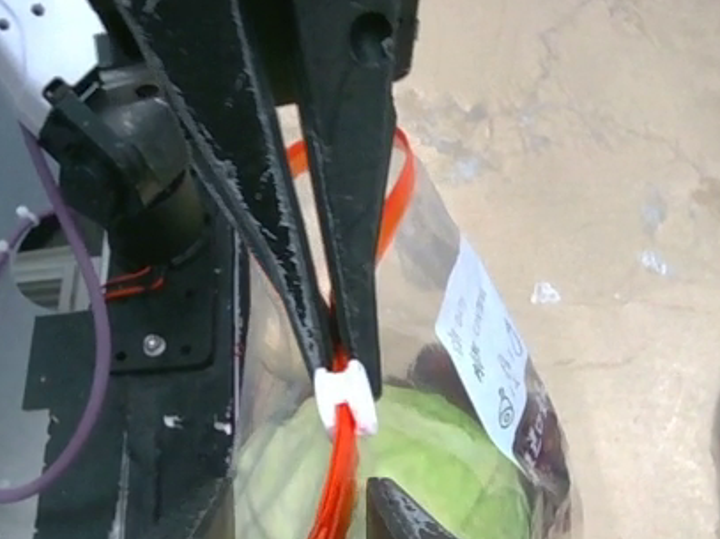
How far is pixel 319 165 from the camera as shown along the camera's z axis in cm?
14.3

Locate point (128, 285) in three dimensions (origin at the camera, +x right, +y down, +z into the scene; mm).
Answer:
(-149, 10, 482)

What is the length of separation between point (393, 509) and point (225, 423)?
336 millimetres

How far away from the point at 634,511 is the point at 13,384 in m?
0.359

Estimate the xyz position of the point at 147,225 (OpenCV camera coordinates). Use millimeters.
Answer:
(-127, -26, 451)

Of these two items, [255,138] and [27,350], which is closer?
[255,138]

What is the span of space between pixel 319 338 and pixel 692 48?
522mm

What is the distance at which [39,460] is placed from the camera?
422mm

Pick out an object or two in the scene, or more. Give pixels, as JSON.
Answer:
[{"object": "zipper", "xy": [328, 532]}]

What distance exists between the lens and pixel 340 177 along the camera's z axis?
0.474ft

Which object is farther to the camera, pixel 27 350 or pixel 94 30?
pixel 27 350

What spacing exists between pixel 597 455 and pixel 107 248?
0.324m

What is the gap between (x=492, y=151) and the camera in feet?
1.770

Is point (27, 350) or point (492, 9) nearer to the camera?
point (27, 350)

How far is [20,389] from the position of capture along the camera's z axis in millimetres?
449

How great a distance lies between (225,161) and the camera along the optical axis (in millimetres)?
140

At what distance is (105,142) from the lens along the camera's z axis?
37.6cm

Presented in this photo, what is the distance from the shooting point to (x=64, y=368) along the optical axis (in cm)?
45.3
